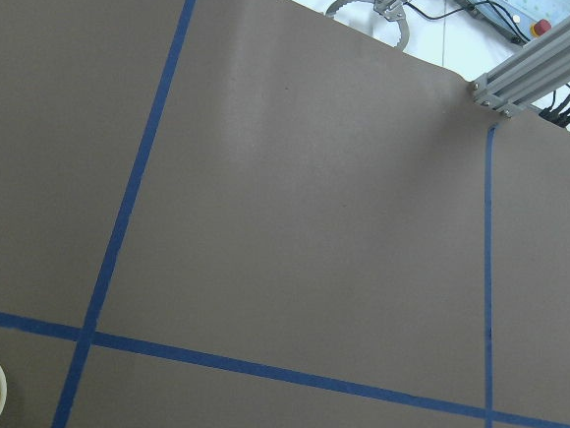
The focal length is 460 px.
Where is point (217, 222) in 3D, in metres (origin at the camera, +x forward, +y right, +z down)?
(0.413, -0.061, 0.008)

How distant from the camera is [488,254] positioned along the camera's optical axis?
20.99 inches

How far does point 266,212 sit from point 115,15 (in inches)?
9.22

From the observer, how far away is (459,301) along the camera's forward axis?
498 mm

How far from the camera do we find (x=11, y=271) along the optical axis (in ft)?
1.108

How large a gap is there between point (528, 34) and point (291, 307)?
2.379ft

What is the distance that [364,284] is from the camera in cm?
45.5

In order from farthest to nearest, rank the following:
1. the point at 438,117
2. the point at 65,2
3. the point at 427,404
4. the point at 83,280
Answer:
the point at 438,117, the point at 427,404, the point at 65,2, the point at 83,280

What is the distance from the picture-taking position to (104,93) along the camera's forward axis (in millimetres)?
405

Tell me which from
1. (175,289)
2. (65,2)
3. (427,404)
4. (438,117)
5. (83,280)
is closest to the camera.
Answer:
(83,280)

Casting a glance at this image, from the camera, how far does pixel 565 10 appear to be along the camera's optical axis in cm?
90.4

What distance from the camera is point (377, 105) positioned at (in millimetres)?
529

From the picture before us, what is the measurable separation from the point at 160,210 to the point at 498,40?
2.388 feet

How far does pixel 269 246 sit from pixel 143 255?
0.114m

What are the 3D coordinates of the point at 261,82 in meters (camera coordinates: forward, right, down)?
(0.474, -0.024, -0.136)

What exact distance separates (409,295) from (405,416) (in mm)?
116

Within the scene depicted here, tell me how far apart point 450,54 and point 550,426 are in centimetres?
56.8

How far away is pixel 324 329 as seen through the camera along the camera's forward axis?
0.425 metres

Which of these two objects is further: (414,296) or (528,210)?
(528,210)

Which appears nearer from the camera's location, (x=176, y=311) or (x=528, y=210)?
(x=176, y=311)

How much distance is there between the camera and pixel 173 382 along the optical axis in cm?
36.1

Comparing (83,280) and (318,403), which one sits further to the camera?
(318,403)

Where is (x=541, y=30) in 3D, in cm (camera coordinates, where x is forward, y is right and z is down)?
(83.1, 46.1, -32.9)
